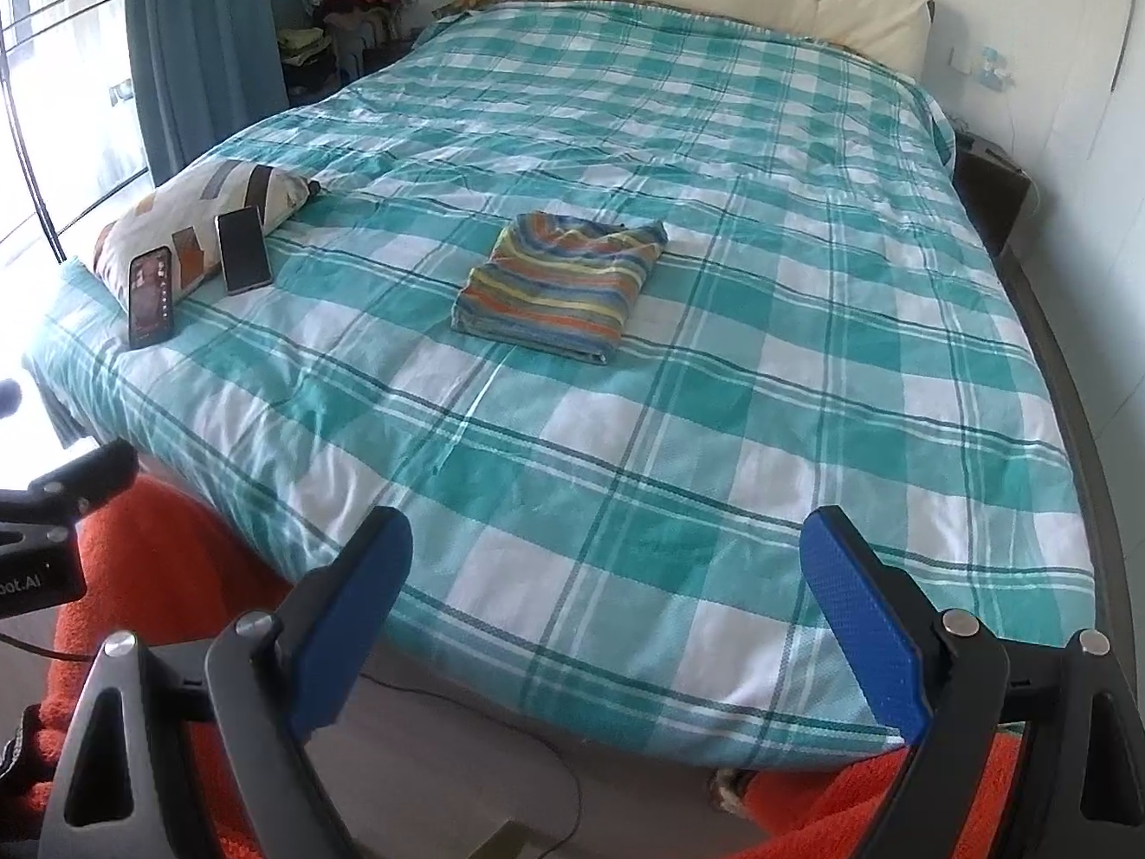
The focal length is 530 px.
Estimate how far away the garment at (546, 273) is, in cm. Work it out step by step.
True size: about 18.4 cm
Endpoints: (486, 260), (637, 295)
Size in pixels = sqrt((637 - 486)^2 + (295 - 260)^2) = 155 px
Depth = focal length * true size / size in pixels = 530 * 18.4 / 155 = 62.9 cm
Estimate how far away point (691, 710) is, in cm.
30.6
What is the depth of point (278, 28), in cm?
166.1
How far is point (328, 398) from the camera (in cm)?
47.2
